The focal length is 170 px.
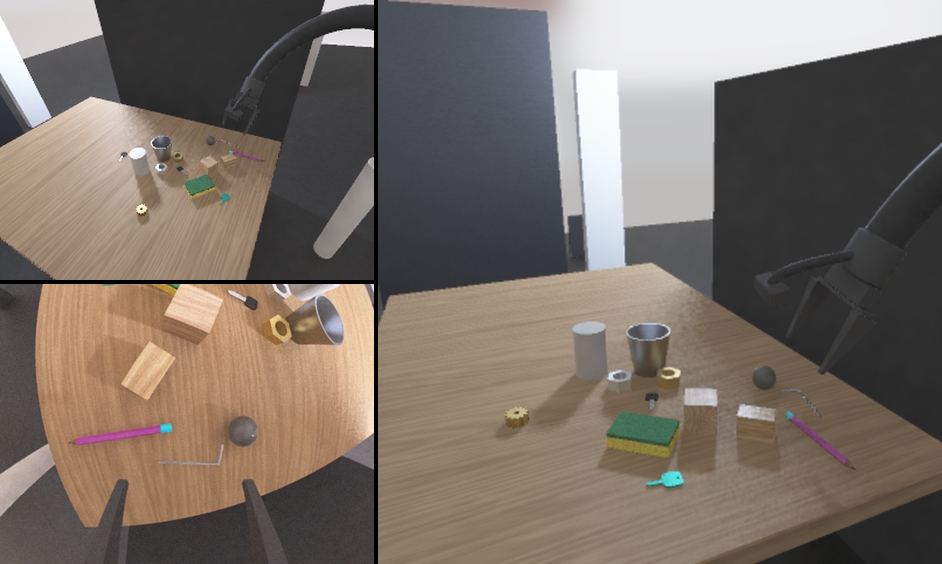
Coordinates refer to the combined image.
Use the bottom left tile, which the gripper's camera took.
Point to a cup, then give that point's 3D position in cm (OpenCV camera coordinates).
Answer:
(311, 324), at (16.6, -13.2, 15.0)

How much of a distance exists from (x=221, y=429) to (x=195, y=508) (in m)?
0.132

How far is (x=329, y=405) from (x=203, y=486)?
305 millimetres

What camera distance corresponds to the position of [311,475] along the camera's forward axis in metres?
0.601

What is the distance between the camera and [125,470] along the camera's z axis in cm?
20.5

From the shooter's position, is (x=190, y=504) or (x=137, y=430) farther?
(x=190, y=504)

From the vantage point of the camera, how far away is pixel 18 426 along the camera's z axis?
0.641 m

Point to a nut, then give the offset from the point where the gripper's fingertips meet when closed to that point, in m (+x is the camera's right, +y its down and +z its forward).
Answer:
(280, 328), offset (0.144, -0.188, 0.084)

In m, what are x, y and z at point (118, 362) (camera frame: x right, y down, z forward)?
(-0.081, -0.072, 0.177)

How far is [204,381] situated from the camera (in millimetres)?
201

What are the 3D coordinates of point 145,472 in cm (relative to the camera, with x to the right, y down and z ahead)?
(-5.6, 6.5, 21.0)

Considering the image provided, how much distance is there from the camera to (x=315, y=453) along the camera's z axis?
271mm

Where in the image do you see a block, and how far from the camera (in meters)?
(148,370), 0.153 meters

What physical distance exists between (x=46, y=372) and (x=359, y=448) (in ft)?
9.012

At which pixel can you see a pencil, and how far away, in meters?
(122, 434), 0.186 meters

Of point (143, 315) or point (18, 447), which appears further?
point (18, 447)

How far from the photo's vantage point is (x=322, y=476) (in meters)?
0.566

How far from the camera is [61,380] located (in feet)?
0.542

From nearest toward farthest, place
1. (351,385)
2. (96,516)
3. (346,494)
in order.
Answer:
1. (96,516)
2. (351,385)
3. (346,494)

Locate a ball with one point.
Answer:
(242, 431)

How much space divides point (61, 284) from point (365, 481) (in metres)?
1.125

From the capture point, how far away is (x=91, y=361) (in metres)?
0.170

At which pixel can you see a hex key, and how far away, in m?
[196, 463], 0.217 m
